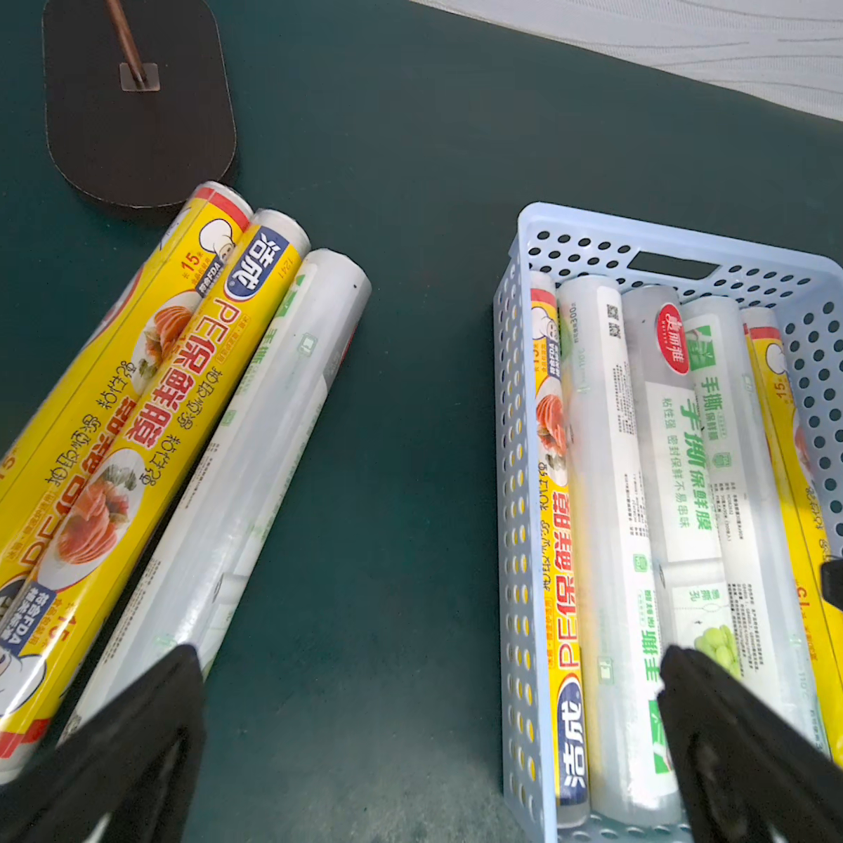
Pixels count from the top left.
Q1. Lateral offset, tool tip to the slim white cylindrical plastic-wrap roll at pixel [636, 797]?
A1. 10.0 cm right

Q2. How far ahead, along the approach direction, is the slim white cylindrical plastic-wrap roll at pixel [636, 797] from the gripper fingers?
A2. 6.7 cm

